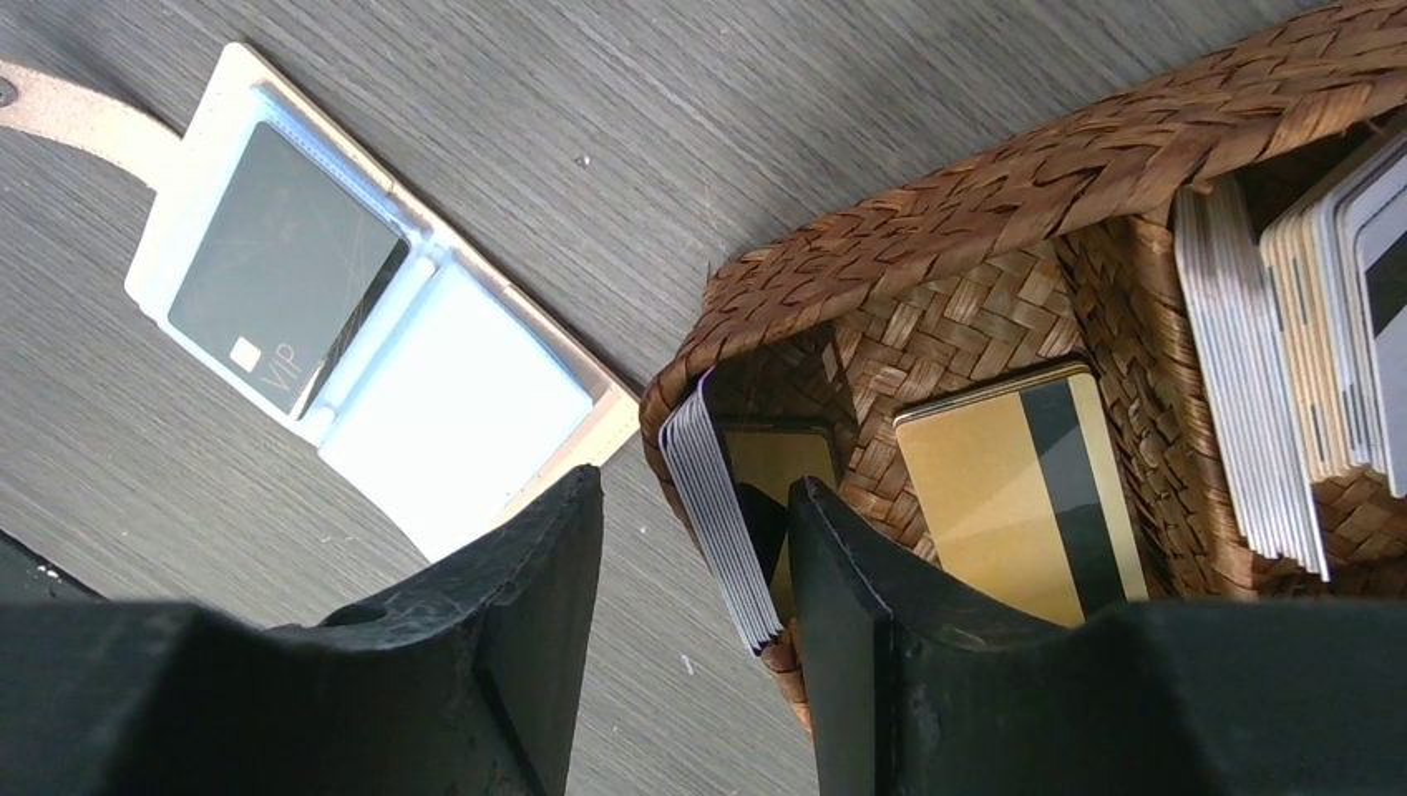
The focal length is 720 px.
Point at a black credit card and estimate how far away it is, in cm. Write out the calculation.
Position in the image: (301, 256)
Opposite edges: (210, 224), (361, 324)
Span in pixels = sqrt((361 - 210)**2 + (324 - 224)**2) = 181 px
Real span ~ 5.5 cm
Distance from the camera = focal length * real span / span in pixels = 720 * 5.5 / 181 = 21.9 cm
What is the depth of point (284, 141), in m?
0.203
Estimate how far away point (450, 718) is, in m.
0.059
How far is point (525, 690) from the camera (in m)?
0.082
